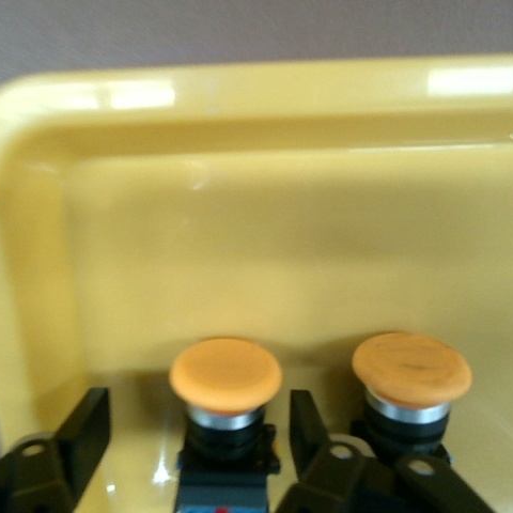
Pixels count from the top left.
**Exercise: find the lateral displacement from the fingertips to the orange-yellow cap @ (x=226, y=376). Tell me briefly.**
0.9 cm to the right, approximately.

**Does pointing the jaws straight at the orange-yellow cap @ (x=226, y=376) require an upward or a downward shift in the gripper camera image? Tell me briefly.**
Up, in the camera frame.

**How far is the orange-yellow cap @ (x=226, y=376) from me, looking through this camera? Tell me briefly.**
Somewhere near 14.4 cm.

